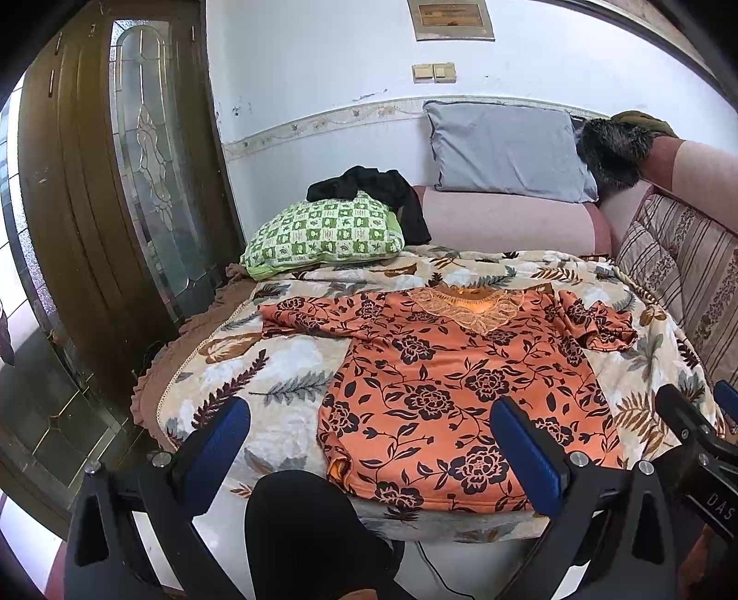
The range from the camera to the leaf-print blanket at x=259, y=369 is 542 millimetres.
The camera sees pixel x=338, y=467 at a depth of 377 millimetres.
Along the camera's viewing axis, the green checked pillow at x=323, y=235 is 830 millimetres out.
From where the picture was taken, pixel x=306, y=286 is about 831 millimetres away.
